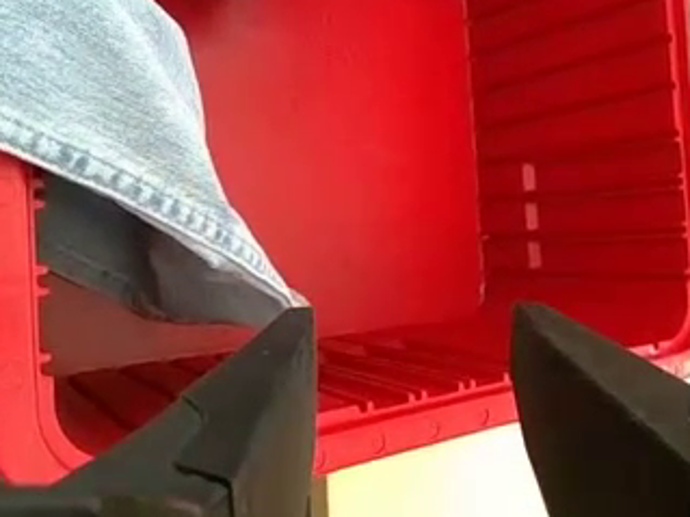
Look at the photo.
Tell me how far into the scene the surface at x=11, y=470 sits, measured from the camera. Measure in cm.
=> 23.1 centimeters
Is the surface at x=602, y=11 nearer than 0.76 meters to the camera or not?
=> Yes
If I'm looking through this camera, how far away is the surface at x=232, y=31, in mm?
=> 481 millimeters
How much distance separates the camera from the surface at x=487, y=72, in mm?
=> 593 millimeters
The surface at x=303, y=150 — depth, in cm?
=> 51.6 centimeters
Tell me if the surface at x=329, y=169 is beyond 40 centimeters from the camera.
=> Yes
